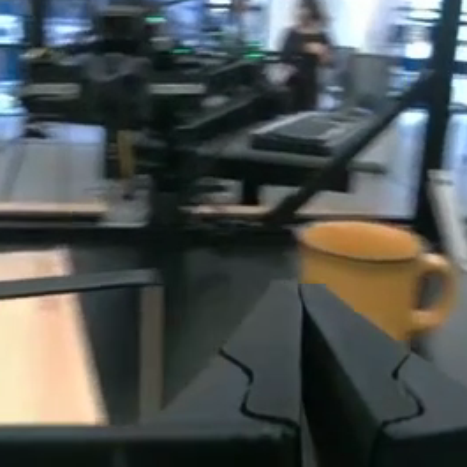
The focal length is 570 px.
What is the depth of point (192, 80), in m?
0.585
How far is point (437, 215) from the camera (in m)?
0.751
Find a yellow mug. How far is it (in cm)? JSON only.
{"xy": [365, 258], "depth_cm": 44.5}
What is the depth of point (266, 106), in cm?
135.1
